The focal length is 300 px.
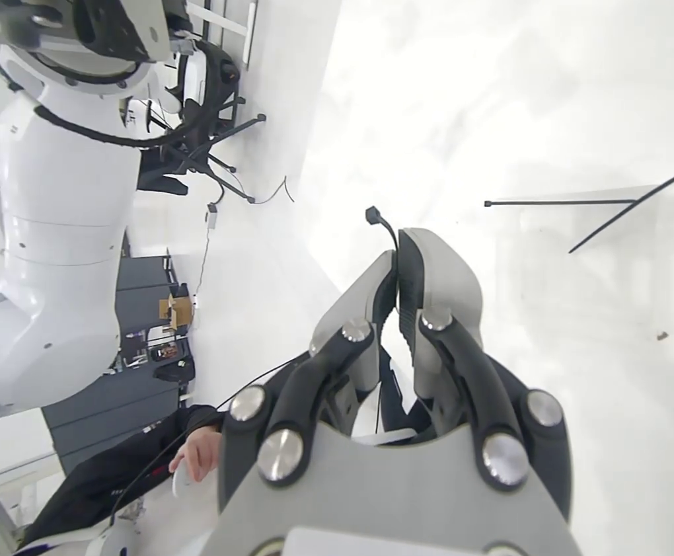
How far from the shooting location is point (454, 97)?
0.249 m

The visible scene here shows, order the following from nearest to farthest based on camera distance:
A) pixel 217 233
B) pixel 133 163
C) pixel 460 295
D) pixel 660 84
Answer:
pixel 460 295
pixel 660 84
pixel 133 163
pixel 217 233

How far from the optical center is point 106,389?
458.1 centimetres

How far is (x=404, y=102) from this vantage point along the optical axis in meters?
0.302

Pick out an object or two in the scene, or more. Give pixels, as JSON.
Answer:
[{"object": "thin black zip tie", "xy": [382, 223]}]

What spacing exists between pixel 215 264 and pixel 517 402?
381.0 cm

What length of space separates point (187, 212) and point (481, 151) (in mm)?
4509

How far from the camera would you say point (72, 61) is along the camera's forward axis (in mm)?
207

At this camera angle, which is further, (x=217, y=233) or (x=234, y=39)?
(x=217, y=233)

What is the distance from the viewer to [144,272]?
15.582ft

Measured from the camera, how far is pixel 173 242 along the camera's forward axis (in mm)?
4778

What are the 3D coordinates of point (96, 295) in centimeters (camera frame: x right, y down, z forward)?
(-25.3, 1.4, 38.6)

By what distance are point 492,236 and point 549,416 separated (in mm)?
211

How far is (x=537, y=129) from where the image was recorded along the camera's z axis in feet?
0.635

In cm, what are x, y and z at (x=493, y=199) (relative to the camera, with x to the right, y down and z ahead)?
(14.0, -6.9, 23.3)

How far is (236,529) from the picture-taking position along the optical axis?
60 mm

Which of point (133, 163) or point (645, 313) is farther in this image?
point (133, 163)

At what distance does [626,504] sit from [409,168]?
330 mm
